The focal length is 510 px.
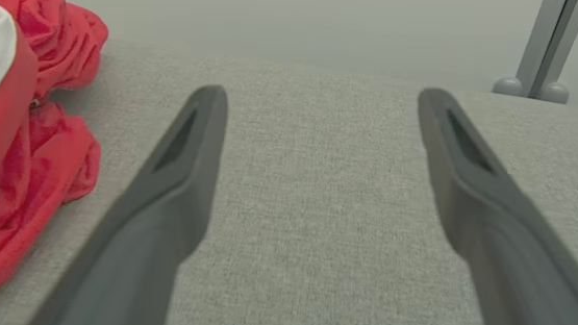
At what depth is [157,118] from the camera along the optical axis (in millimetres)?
350

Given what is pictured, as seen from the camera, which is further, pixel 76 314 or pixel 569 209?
pixel 569 209

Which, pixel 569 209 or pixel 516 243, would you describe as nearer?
pixel 516 243

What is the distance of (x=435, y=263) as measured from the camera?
0.869ft

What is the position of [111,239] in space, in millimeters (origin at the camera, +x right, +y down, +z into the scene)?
(-25, 10, 77)

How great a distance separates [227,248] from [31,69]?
0.12 metres

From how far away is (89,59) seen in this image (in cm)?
32.7

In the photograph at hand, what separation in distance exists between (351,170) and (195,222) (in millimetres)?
236

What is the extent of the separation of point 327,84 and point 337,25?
1.043ft

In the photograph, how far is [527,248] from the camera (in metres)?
0.07

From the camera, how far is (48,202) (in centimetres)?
25.7

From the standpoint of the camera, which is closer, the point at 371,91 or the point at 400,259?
the point at 400,259

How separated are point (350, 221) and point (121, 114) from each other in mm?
171

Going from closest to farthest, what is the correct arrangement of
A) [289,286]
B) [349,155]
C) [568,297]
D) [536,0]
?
[568,297] → [289,286] → [349,155] → [536,0]

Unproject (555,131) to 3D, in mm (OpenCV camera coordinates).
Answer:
(205, -22, 376)

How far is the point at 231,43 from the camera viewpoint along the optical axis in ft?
2.44

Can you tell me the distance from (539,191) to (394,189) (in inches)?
3.71

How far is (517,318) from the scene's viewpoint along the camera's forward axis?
63 millimetres

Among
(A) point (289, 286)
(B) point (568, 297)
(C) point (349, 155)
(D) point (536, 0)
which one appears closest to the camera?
(B) point (568, 297)

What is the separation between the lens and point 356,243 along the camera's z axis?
0.895 feet

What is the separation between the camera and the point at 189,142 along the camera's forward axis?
92 mm

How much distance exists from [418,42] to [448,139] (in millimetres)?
645

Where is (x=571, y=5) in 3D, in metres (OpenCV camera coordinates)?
(0.382, -0.207, 0.632)
